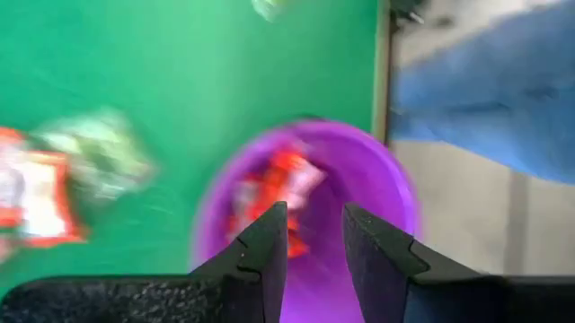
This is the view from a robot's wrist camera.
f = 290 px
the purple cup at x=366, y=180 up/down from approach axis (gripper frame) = down: 0.042 m
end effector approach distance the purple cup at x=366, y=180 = 0.131 m
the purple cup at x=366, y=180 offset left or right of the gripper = right: 0.054 m
